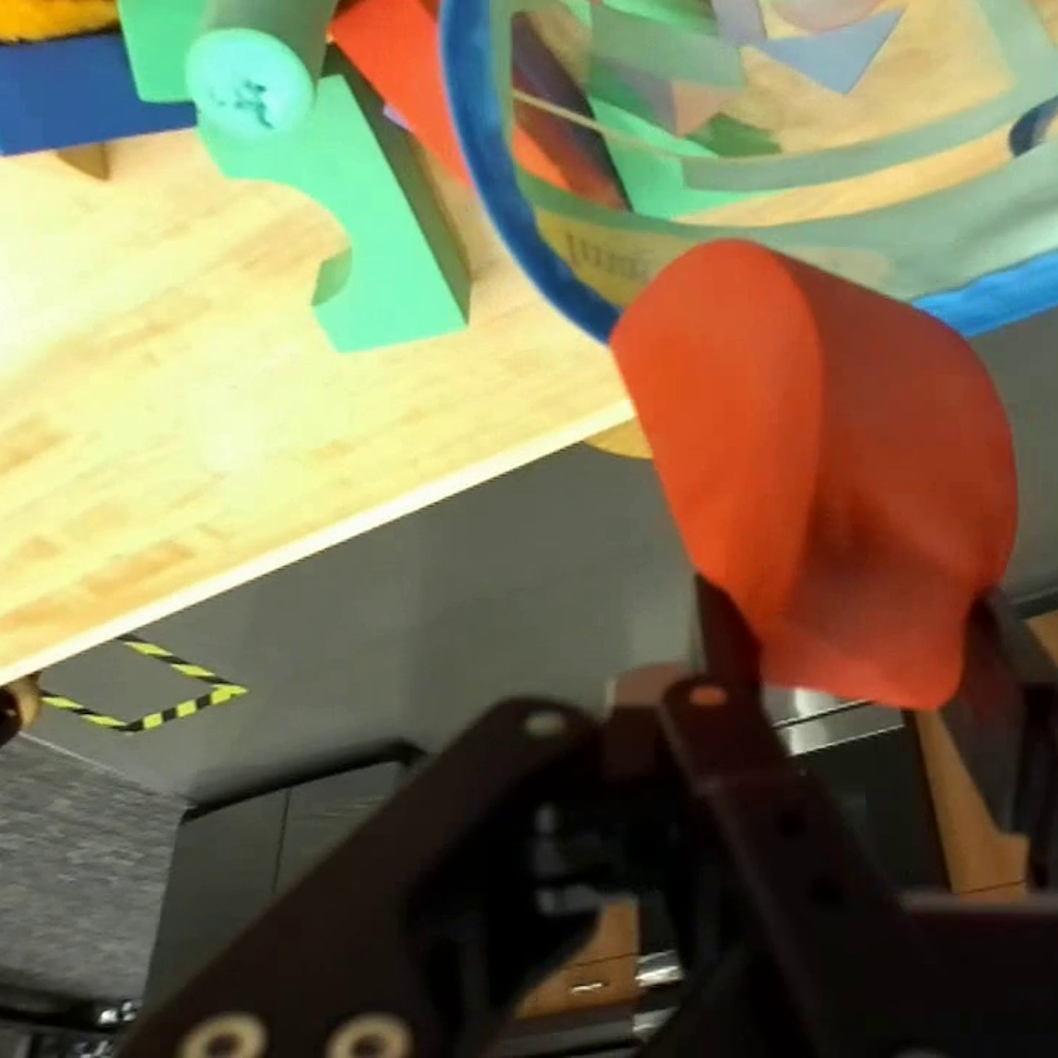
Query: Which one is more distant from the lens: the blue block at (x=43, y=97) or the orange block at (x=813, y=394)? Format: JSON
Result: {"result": "blue block"}
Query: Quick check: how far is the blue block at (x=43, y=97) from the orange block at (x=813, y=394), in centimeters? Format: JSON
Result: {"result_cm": 36.2}
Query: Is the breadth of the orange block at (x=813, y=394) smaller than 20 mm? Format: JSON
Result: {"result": false}
